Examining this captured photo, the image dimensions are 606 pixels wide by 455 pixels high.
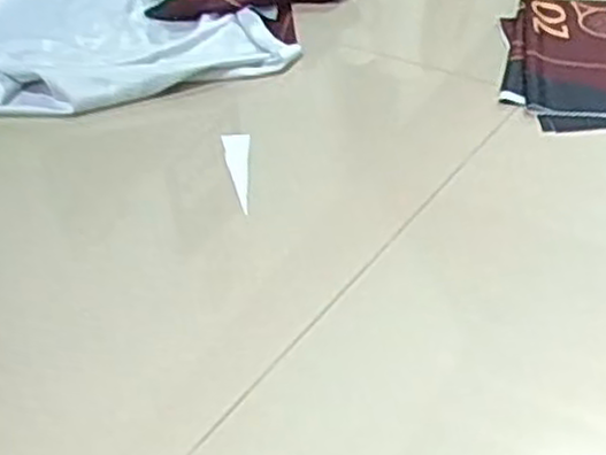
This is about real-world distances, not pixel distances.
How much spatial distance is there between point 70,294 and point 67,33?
0.271 meters

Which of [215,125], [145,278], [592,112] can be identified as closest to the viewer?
[592,112]

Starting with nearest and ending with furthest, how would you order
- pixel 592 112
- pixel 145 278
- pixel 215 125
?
pixel 592 112
pixel 215 125
pixel 145 278

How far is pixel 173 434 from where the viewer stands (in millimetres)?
1071

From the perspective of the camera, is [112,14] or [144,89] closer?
[144,89]

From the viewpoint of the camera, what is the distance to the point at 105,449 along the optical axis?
1.043m

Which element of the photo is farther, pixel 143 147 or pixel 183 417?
pixel 183 417

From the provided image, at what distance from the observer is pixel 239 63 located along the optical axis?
0.863 m

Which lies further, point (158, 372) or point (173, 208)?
point (158, 372)

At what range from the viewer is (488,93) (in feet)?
2.902

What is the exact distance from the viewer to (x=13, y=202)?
0.878m

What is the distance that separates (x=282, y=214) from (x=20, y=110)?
0.964ft

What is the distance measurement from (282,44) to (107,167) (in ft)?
0.682

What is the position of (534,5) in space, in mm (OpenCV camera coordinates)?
(246, -237, 937)

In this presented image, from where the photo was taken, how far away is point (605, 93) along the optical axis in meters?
0.814

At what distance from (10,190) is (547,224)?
506 millimetres

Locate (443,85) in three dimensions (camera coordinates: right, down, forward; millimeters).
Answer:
(140, -141, 878)

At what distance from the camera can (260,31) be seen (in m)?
0.912

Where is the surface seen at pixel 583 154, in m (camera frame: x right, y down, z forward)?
(0.252, -0.066, 0.786)

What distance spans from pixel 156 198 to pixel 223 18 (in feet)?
0.652

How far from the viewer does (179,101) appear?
84.6 cm

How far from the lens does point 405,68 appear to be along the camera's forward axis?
89.0 cm

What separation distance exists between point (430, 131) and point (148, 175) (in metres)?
0.291
